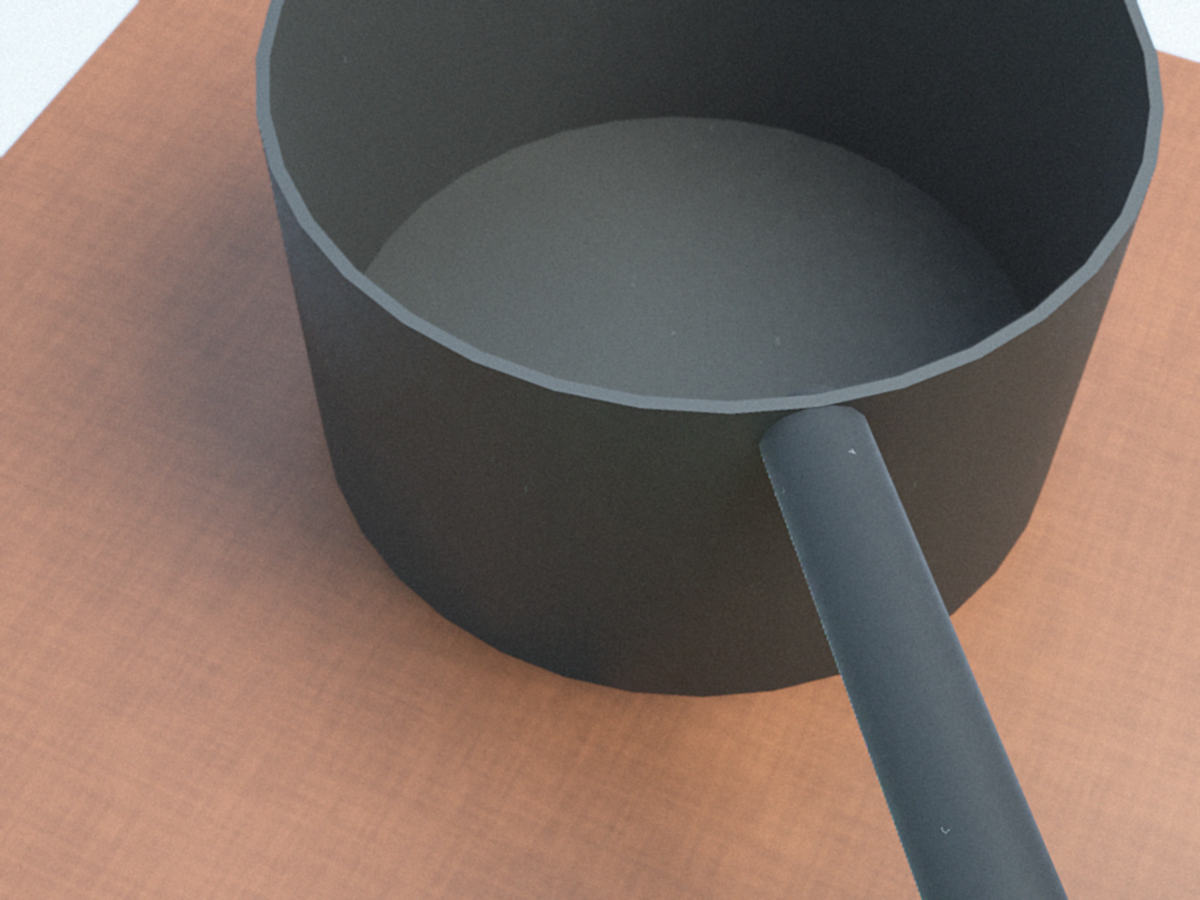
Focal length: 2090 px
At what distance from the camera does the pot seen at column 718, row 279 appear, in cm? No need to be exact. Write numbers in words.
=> Fifty-seven centimetres
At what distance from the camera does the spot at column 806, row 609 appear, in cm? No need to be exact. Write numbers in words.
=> Forty-seven centimetres
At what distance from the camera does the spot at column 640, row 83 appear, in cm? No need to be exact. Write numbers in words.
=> Sixty centimetres
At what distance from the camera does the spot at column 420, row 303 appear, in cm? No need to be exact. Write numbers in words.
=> Fifty-six centimetres
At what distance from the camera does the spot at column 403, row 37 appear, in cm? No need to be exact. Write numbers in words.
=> Fifty-four centimetres
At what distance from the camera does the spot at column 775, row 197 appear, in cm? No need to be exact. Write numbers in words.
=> Fifty-nine centimetres
